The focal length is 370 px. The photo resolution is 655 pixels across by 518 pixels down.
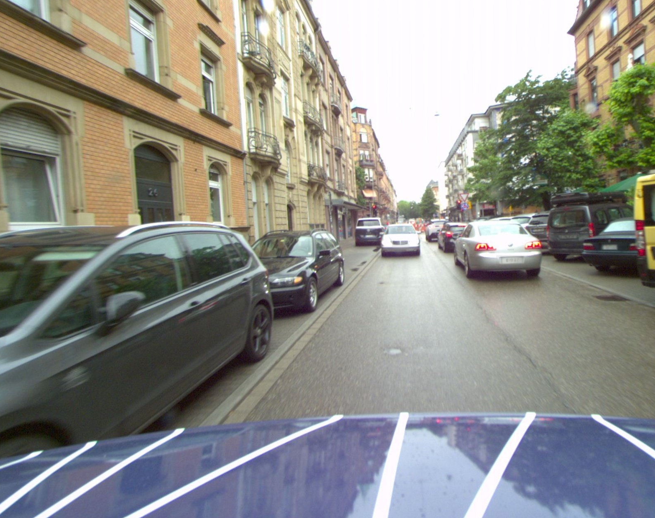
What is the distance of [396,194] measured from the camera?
61.7m

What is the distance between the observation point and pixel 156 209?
9.89m

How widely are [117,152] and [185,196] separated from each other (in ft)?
7.77

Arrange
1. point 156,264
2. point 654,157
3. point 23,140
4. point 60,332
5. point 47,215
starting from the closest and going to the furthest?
point 60,332 < point 156,264 < point 23,140 < point 47,215 < point 654,157

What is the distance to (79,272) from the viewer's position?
2.85 m

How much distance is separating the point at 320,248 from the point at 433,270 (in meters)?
5.29

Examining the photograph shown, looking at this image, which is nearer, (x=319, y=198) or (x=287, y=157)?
(x=287, y=157)

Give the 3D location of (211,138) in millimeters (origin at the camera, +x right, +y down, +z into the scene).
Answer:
(-3342, -3665, 12026)

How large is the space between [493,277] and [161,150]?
9.00 metres

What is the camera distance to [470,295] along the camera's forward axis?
7.87 meters

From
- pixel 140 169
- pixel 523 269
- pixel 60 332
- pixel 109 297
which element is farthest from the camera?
pixel 140 169

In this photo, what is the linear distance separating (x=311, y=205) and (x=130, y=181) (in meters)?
15.0

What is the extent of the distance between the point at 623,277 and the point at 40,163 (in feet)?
40.3

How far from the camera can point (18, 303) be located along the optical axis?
3750mm

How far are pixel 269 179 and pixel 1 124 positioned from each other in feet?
33.6

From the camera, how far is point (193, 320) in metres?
3.38

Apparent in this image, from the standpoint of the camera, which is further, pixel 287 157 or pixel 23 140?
pixel 287 157

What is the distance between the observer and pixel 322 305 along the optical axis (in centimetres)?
801

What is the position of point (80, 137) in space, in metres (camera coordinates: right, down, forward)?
(-4.30, -2.23, 7.67)

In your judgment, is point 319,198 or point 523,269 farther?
point 319,198

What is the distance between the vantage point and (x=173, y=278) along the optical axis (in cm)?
341

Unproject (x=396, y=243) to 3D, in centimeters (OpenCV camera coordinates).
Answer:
(313, -69, 1622)

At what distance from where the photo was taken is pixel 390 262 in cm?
1509
